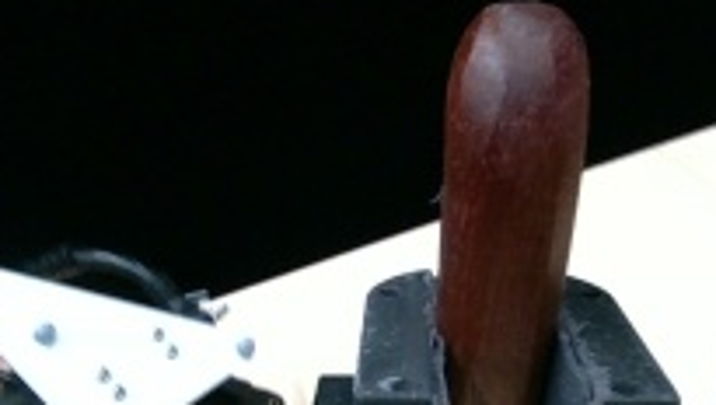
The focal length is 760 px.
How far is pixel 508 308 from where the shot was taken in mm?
81

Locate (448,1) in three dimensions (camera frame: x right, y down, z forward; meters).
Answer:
(0.130, -0.280, 1.093)

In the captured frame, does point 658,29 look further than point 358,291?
Yes

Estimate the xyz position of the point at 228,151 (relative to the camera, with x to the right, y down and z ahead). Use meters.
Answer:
(-0.180, -0.069, 1.098)

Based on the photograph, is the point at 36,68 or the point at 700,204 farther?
the point at 36,68

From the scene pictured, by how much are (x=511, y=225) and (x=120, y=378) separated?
7.48 inches

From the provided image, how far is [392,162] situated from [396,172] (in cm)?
2.0

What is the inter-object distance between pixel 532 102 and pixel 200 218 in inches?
42.96

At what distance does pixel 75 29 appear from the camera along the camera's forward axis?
963mm

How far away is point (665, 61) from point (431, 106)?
0.426 metres

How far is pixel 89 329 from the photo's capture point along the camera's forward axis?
0.770 ft

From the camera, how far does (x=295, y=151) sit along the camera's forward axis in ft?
3.705

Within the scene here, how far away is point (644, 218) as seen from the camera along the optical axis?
516 millimetres

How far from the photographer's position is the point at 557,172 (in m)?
0.075

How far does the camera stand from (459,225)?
3.15 inches

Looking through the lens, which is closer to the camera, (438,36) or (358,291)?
(358,291)

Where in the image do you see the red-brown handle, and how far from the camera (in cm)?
[515, 120], 7.3 cm

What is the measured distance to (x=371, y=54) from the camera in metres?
1.094
